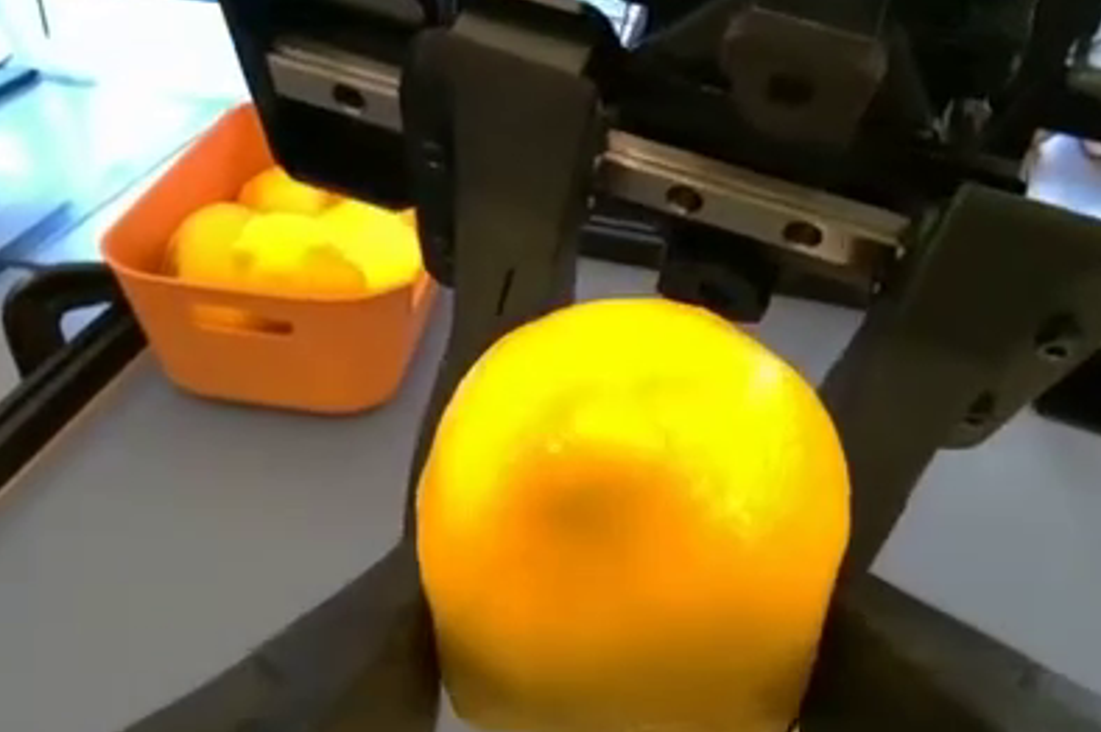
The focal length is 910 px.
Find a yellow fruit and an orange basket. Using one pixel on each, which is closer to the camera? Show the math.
Yellow fruit: pixel (632, 537), depth ≈ 8.2 cm
Orange basket: pixel (255, 347), depth ≈ 41.6 cm
Depths: 8.2 < 41.6
Answer: yellow fruit
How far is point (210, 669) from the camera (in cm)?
34.0
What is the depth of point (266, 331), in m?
0.408
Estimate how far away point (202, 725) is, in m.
0.062
